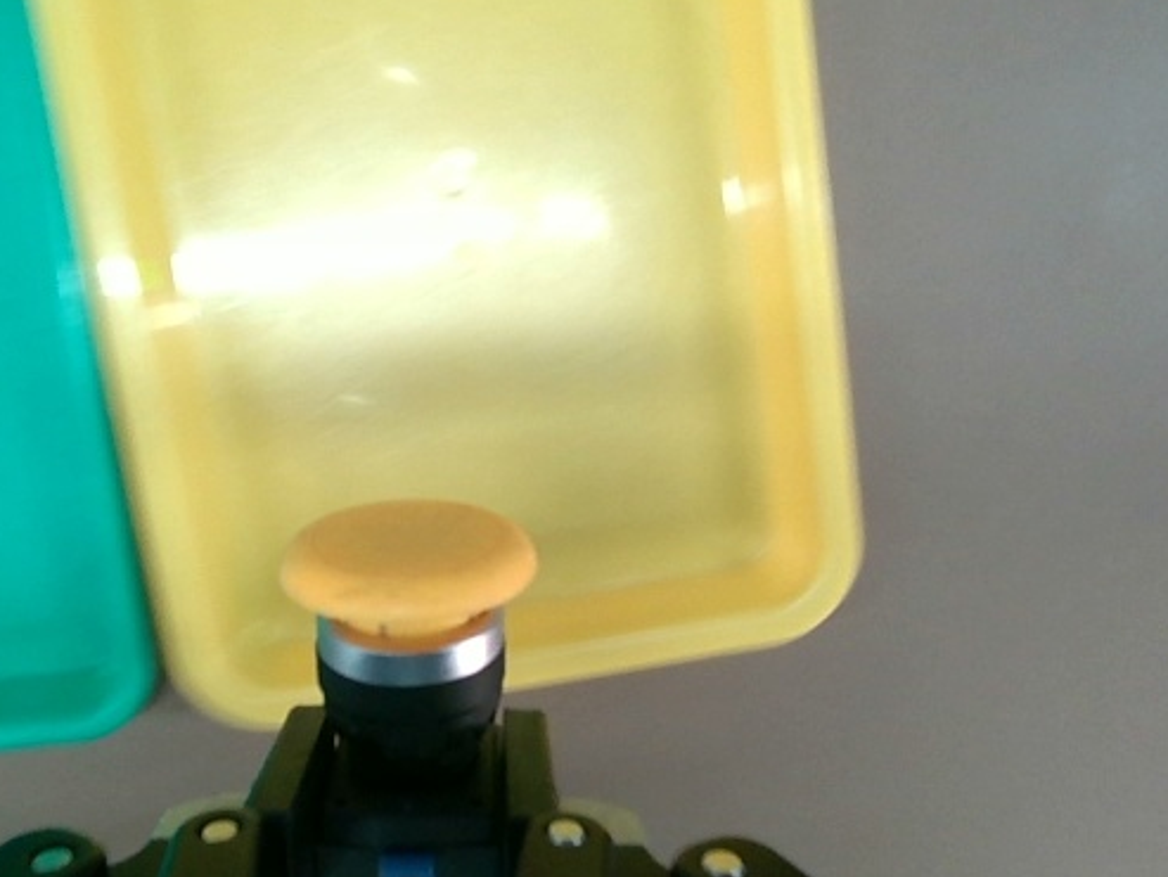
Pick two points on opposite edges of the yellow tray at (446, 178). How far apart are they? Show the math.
Real size ≈ 26.5 cm
Edges: (94, 297), (827, 219)
Size in the image = √((827 - 94)² + (297 - 219)²) = 737 px
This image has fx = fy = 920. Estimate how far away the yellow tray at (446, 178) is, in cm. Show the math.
Distance from the camera = focal length × real size / size in the image = 920 × 26.5 / 737 = 33.1 cm
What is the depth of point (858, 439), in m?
0.373
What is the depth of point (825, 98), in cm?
35.5
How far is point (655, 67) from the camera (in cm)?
34.8
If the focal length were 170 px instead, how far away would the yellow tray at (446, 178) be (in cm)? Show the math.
Distance from the camera = focal length × real size / size in the image = 170 × 26.5 / 737 = 6.1 cm
